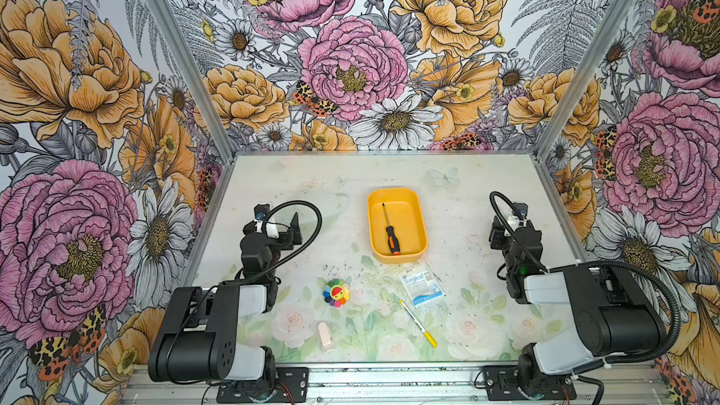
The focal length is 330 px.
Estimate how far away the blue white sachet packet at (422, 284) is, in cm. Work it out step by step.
True span: about 9.8 cm
Endpoints: (413, 268), (430, 301)
Apparent span = sqrt((430 - 413)^2 + (301 - 268)^2) = 37 px
Distance = focal length * true span / apparent span = 330 * 9.8 / 37 = 87.4 cm
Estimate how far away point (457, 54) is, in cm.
98.2
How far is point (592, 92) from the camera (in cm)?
99.9
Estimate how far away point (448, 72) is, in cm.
103.0
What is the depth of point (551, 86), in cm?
106.9
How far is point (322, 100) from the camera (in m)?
1.10
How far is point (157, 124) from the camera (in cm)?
86.3
